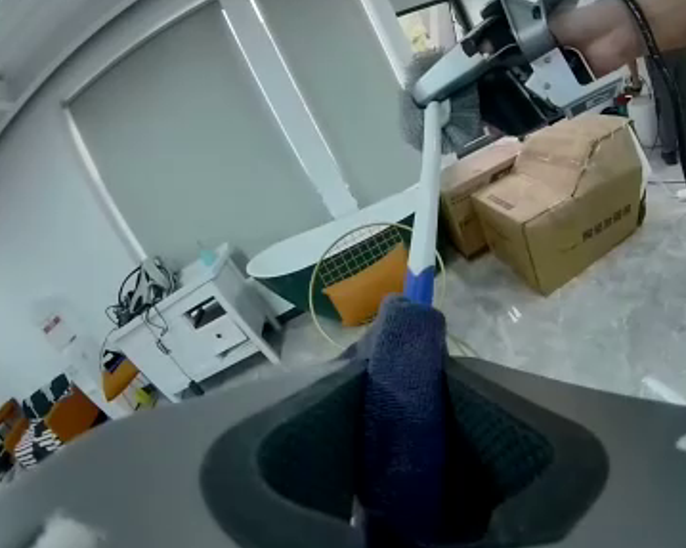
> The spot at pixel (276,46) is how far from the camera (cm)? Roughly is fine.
173
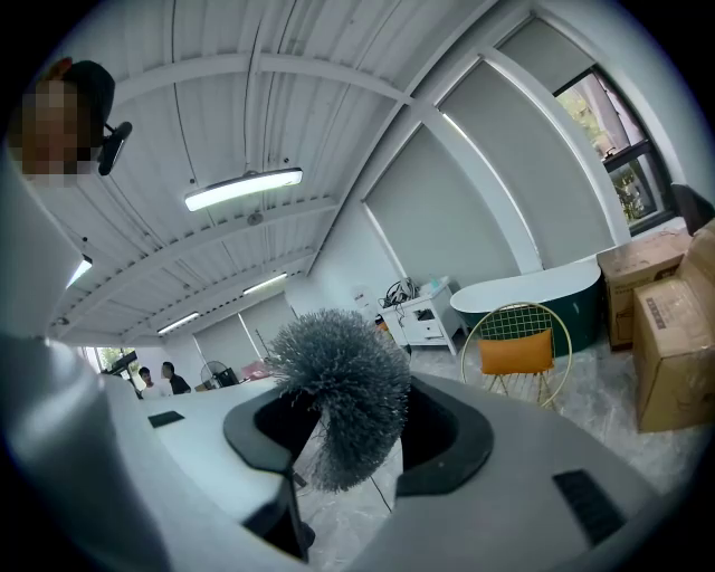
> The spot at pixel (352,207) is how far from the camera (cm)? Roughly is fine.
276
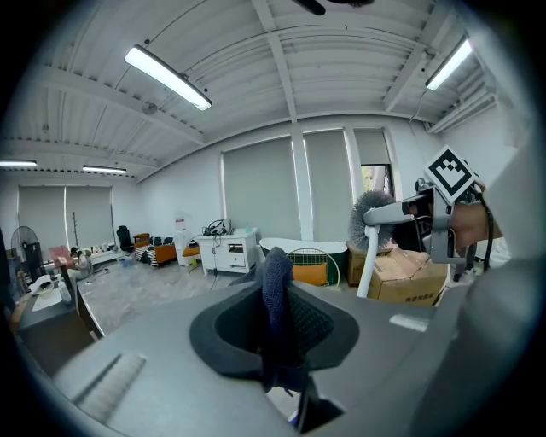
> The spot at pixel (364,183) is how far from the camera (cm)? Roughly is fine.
226
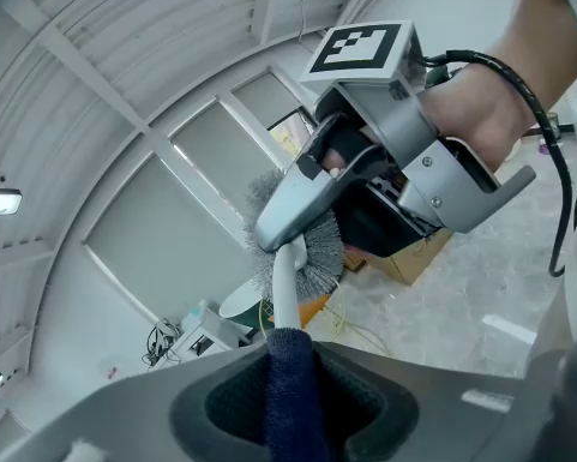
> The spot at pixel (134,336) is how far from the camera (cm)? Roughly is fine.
168
